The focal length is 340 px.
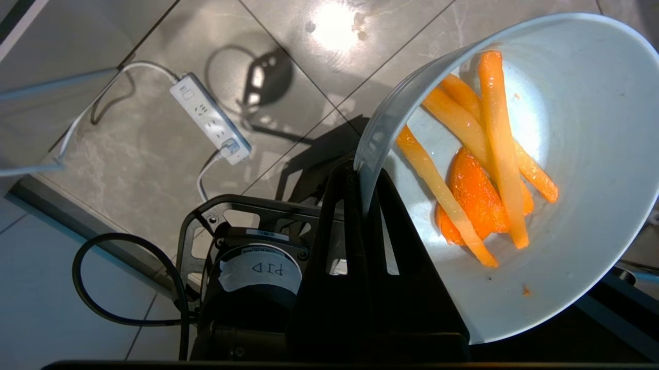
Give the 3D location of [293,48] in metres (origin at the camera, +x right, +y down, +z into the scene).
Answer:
(-0.080, -0.303, 0.719)

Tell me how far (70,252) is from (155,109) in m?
0.362

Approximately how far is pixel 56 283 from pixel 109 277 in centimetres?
10.9

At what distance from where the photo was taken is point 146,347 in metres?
0.705

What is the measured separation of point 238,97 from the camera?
0.749 meters

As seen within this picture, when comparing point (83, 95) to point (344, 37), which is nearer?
point (83, 95)

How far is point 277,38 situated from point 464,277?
691mm

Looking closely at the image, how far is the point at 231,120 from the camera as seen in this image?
0.769 meters

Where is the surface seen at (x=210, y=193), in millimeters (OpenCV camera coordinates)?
(-303, 11, 845)

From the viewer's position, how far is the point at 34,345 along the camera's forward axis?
1.818ft

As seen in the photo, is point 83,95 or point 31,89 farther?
point 83,95

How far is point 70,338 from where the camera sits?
23.65 inches

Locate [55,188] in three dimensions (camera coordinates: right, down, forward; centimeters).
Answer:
(-65.4, 0.0, 79.0)

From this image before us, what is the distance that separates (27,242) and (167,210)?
27.3 centimetres

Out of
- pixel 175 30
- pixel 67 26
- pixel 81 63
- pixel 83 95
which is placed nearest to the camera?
pixel 67 26

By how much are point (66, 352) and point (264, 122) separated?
0.576 m

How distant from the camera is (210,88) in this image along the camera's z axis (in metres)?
0.733

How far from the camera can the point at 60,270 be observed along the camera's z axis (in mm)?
673

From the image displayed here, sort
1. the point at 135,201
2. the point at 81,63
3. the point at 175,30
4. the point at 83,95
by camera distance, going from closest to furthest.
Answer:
1. the point at 81,63
2. the point at 83,95
3. the point at 175,30
4. the point at 135,201

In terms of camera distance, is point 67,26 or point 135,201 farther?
point 135,201

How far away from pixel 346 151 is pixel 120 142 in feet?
1.724

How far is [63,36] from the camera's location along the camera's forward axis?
14.41 inches

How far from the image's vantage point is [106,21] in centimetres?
43.5
